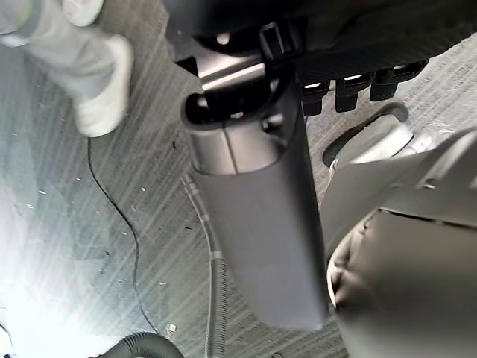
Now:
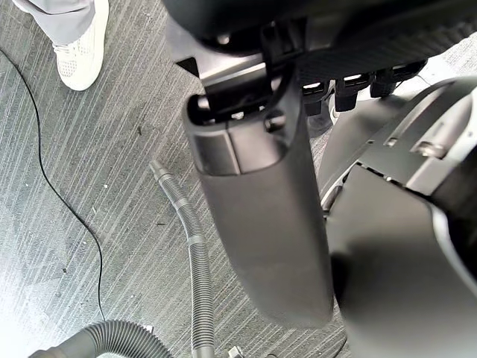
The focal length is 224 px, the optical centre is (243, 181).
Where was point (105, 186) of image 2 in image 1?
[143, 189]
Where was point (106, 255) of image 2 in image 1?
[142, 246]
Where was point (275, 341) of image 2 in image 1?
[282, 343]
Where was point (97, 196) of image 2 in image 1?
[136, 196]
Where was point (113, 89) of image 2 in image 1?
[152, 105]
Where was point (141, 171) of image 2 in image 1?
[173, 180]
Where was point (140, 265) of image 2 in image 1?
[169, 259]
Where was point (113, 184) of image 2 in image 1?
[150, 188]
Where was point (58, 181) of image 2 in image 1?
[104, 180]
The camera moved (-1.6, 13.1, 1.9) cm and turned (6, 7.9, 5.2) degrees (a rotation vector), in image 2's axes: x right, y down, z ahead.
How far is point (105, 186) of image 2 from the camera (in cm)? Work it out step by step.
Match in image 1: (143, 189)
Lens distortion: small
Without the rotation = (143, 189) rotated by (-6, -7.9, -5.2) degrees = (104, 226)
Parallax in y = 226 - 186 = 40 px
Pixels from centre = 226 - 181 = 45 px
Depth = (focal length × move down - pixels from centre × move ahead) / parallax = (224 × 13.1 - 45 × 1.9) / 40 = (2934.4 - 85.5) / 40 = 2848.9 / 40 = 71.2 cm
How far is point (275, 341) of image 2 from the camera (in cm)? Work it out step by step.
Match in image 1: (282, 343)
Lens distortion: small
Without the rotation = (282, 343) rotated by (-6, -7.9, -5.2) degrees = (269, 375)
Parallax in y = 375 - 341 = 34 px
Pixels from centre = 375 - 181 = 194 px
Depth = (focal length × move down - pixels from centre × move ahead) / parallax = (224 × 13.1 - 194 × 1.9) / 34 = (2934.4 - 368.6) / 34 = 2565.8 / 34 = 75.5 cm
